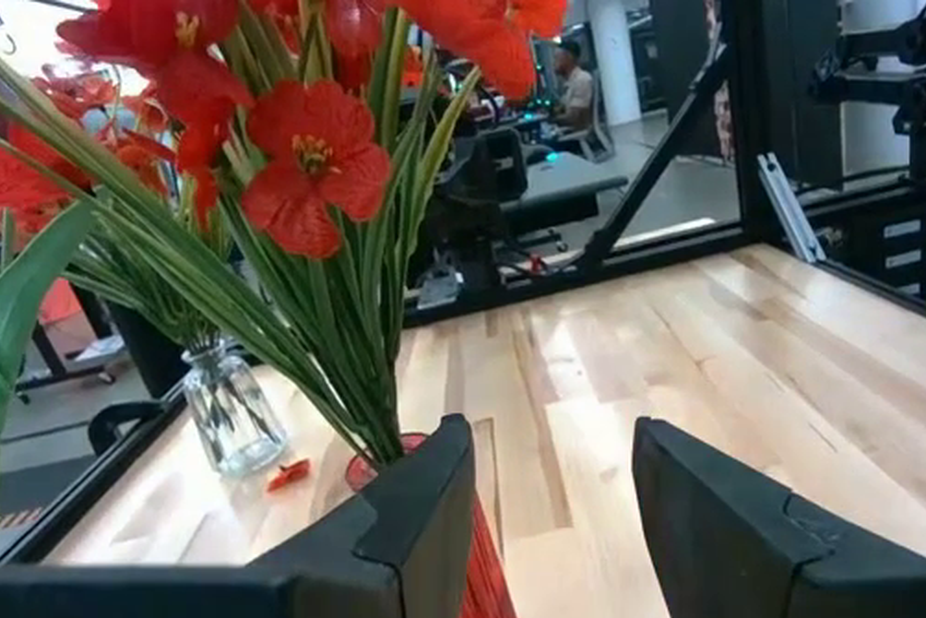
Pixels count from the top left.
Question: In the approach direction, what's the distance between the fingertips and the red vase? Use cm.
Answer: It's 8.2 cm.

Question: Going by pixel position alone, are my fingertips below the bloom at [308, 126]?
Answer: Yes.

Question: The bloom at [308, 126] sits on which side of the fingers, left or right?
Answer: Should be left.

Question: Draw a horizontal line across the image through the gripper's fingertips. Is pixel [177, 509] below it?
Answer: Yes.

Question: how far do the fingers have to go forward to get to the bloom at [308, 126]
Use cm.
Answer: 3.6 cm from the fingertips.

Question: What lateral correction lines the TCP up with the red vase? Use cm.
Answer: From here, 1.6 cm to the left.

